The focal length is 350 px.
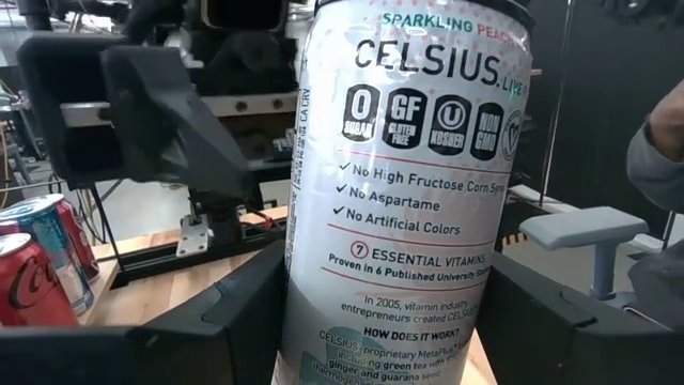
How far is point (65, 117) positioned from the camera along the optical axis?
0.147 m

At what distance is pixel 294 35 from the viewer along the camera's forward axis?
0.199 meters

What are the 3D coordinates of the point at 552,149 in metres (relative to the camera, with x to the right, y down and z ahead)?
(1.361, -0.306, 2.263)

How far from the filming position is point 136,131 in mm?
145

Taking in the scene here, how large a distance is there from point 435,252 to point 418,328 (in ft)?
0.055

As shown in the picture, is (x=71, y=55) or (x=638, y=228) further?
(x=638, y=228)

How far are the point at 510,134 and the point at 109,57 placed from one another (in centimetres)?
14.4

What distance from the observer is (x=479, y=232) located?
0.074 m

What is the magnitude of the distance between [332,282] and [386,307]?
12 millimetres

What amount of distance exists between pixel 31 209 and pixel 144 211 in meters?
3.105

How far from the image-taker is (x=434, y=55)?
0.207ft

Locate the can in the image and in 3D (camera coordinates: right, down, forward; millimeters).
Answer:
[401, 193], at (11, -1, 68)

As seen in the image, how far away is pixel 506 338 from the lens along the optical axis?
0.081 metres

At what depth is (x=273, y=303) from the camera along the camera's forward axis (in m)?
0.084

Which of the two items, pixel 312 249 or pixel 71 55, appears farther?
pixel 71 55

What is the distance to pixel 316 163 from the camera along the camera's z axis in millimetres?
74

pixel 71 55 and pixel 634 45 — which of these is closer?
pixel 71 55

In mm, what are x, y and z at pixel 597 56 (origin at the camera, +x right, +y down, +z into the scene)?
(1422, -784, 1926)
